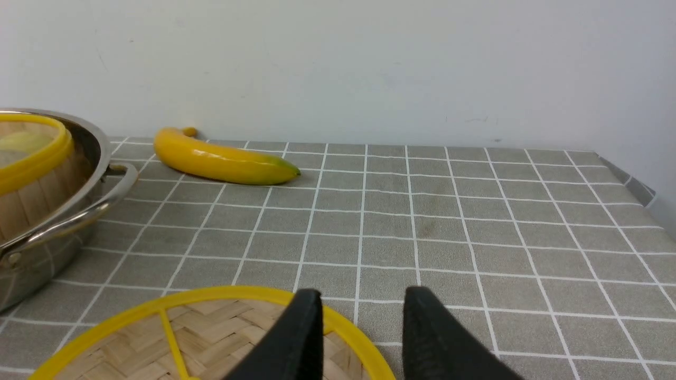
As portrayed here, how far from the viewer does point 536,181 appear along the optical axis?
497mm

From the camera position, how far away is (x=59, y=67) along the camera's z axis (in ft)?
1.749

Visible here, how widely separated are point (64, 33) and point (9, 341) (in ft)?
1.135

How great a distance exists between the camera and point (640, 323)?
335 mm

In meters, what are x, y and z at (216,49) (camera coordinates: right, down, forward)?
(-0.139, -0.158, 0.509)

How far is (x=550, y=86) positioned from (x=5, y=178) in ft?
1.626

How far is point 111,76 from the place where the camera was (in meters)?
0.535

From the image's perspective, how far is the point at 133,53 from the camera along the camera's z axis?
1.697 ft

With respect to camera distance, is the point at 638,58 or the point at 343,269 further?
the point at 638,58

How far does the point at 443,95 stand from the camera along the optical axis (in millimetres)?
527

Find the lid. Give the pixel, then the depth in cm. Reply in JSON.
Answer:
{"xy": [221, 338], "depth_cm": 29.8}

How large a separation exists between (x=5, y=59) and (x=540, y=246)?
0.592 metres

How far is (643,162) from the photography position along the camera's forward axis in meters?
0.567

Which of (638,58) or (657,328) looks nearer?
(657,328)

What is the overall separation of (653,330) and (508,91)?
0.285 metres

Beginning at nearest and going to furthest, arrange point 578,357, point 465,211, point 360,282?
point 578,357 < point 360,282 < point 465,211

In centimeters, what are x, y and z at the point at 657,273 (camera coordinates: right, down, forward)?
(24.5, 5.9, 38.1)

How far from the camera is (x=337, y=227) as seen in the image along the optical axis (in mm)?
420
